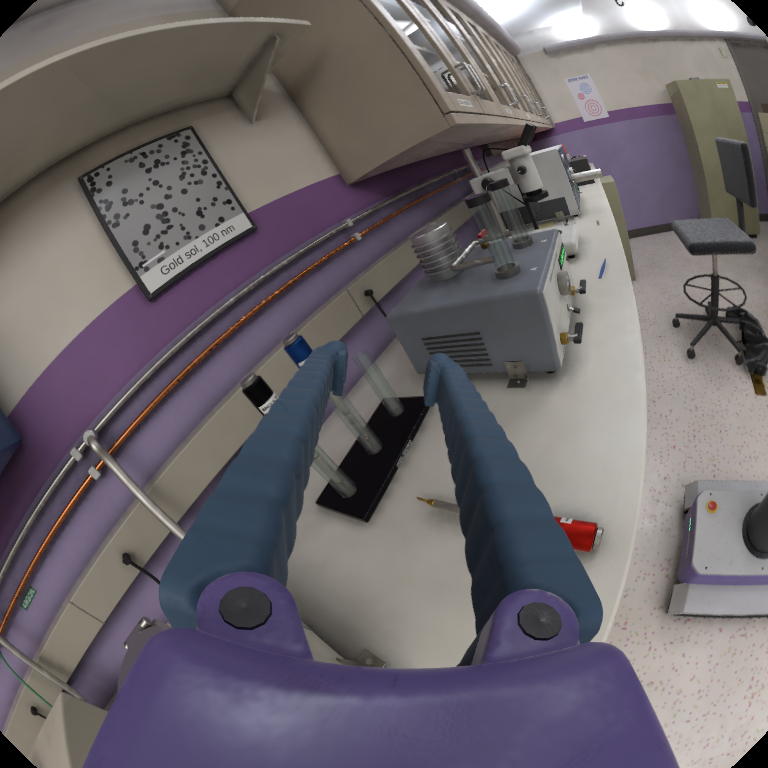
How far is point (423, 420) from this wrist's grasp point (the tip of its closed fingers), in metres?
0.266

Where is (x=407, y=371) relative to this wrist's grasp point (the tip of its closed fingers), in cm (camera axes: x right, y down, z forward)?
(5.2, -1.7, 40.8)

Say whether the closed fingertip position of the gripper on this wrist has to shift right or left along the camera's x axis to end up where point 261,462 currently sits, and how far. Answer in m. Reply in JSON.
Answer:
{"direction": "left", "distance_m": 0.042}

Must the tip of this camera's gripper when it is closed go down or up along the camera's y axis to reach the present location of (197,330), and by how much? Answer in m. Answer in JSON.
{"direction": "up", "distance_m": 0.086}

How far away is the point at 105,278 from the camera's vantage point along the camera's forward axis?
0.372 meters

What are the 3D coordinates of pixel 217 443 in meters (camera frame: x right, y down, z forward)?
(-0.300, 0.107, 0.500)

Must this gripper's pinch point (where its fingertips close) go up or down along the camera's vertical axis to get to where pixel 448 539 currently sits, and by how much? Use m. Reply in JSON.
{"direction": "down", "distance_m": 0.203}

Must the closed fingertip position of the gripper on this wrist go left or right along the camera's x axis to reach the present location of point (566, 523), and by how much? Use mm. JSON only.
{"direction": "right", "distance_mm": 182}

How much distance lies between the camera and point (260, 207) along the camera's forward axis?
0.587 meters

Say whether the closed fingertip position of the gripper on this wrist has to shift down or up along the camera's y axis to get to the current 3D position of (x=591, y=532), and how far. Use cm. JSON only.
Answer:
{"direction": "down", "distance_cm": 15.6}

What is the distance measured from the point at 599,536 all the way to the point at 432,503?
21.1cm

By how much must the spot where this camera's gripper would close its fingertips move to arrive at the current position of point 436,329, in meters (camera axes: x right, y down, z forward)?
(0.089, -0.083, 0.229)

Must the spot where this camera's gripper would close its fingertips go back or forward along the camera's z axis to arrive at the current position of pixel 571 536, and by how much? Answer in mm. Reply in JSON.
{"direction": "back", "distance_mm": 59}

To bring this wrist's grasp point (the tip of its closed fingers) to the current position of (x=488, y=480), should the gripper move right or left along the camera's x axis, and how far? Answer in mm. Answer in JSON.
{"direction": "right", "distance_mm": 35}

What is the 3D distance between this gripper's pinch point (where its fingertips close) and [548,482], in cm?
24.2

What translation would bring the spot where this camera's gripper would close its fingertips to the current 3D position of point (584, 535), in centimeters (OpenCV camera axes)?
(19.3, 15.9, -6.8)

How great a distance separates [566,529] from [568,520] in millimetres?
12

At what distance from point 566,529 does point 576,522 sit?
1.3 cm

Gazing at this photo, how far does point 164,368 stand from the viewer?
46.7cm

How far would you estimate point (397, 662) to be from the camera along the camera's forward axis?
24.3cm
